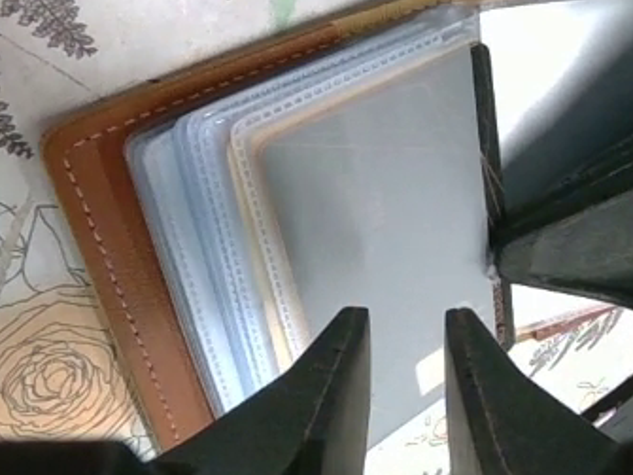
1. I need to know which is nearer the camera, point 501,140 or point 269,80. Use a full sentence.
Out of point 501,140 and point 269,80, closest to the camera is point 269,80.
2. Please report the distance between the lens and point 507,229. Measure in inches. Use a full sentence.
Point 507,229 appears at a camera distance of 7.1 inches.
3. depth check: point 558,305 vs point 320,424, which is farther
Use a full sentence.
Of point 558,305 and point 320,424, the one sitting further away is point 558,305.
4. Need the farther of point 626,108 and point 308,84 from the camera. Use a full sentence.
Between point 626,108 and point 308,84, the one lying at greater depth is point 626,108.
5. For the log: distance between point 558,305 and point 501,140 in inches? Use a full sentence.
Taking depth into account, point 558,305 and point 501,140 are 2.6 inches apart.
